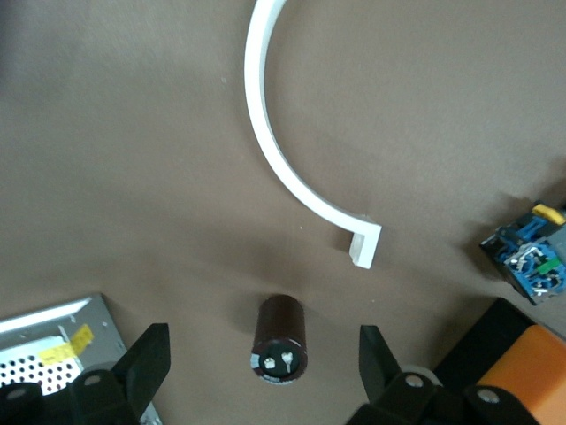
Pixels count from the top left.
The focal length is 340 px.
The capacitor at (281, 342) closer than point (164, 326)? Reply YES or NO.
NO
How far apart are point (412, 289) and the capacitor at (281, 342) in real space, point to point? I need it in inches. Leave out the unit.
3.6
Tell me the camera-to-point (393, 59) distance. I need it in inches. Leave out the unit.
7.1
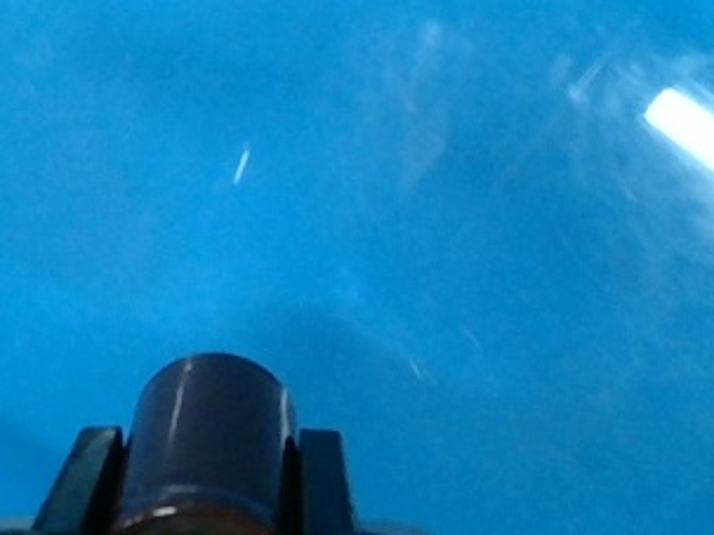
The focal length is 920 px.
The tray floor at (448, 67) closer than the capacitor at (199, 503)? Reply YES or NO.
NO
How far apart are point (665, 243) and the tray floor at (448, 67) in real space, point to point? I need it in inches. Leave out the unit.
2.6
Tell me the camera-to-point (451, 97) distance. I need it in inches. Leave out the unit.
8.0
